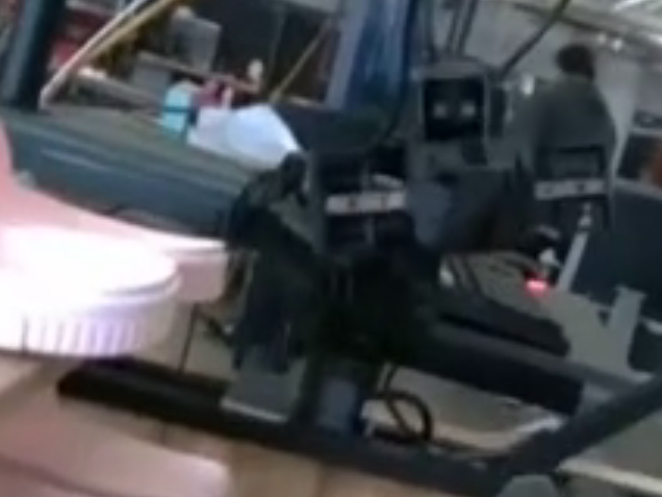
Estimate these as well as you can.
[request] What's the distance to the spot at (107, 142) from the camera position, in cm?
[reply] It's about 113.2cm away.
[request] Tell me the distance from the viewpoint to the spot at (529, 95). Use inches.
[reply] Roughly 23.8in from the viewpoint.
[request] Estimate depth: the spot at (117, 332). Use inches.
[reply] Approximately 15.0in.
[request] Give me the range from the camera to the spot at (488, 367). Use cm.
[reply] 96.6cm from the camera.
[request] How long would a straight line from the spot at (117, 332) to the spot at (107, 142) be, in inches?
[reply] 30.7in
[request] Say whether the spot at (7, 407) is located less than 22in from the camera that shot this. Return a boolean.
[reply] True
